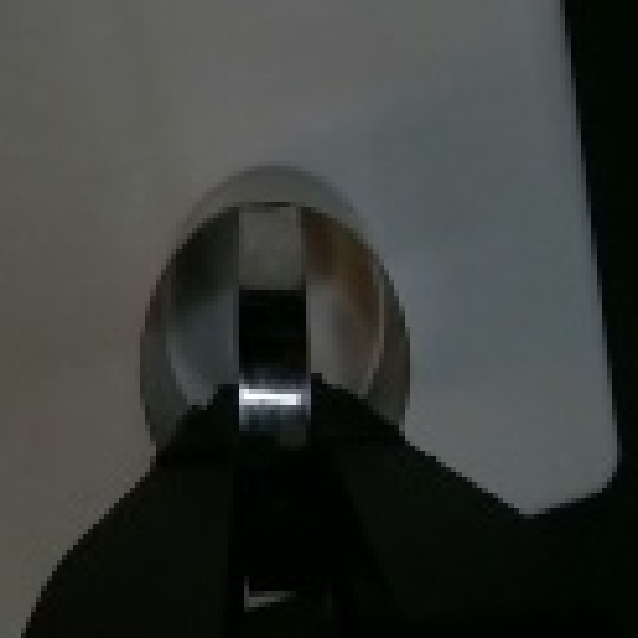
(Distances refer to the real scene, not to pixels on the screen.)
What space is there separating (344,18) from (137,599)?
0.145m

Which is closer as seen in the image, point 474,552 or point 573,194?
point 474,552

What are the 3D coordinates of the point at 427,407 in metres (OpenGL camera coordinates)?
(0.028, -0.018, -0.222)

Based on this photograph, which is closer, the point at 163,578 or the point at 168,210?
the point at 163,578

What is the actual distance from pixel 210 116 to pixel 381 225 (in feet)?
0.159

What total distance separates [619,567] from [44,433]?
16.1cm

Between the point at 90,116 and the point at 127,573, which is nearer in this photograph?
the point at 127,573

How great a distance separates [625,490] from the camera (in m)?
0.231

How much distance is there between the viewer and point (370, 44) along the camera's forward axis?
20.3 cm

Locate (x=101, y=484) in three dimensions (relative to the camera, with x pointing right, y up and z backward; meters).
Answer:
(-0.060, -0.034, -0.219)

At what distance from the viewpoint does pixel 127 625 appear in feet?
0.248

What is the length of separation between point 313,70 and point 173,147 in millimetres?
38

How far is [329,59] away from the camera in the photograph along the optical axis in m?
0.203

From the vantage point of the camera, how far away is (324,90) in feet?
0.669

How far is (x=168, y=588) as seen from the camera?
0.267 ft

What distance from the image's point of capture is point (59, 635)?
74 mm

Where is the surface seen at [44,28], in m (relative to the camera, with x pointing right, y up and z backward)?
(-0.068, 0.054, -0.194)

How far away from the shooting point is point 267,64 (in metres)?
0.201

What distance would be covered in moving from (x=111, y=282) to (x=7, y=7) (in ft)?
0.187

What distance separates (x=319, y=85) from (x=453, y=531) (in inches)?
5.04

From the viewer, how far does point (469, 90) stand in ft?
0.677
